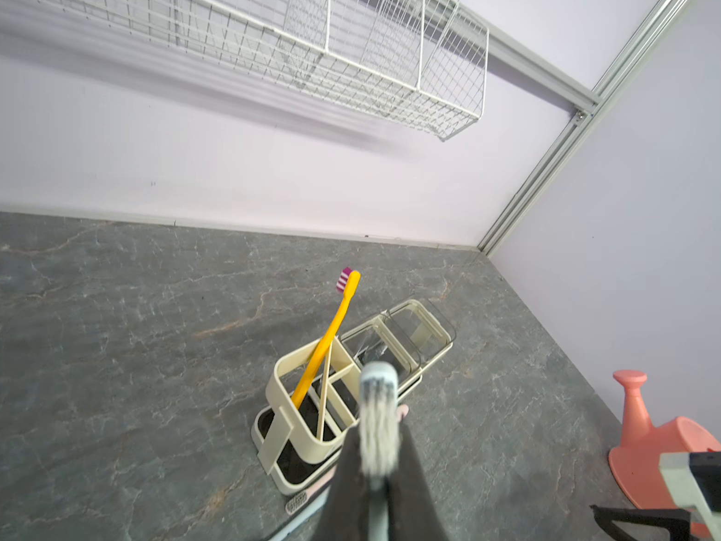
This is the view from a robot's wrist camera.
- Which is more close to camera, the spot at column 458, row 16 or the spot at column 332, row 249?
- the spot at column 458, row 16
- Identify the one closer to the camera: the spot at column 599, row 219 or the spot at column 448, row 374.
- the spot at column 448, row 374
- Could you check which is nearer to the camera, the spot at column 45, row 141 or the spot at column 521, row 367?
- the spot at column 45, row 141
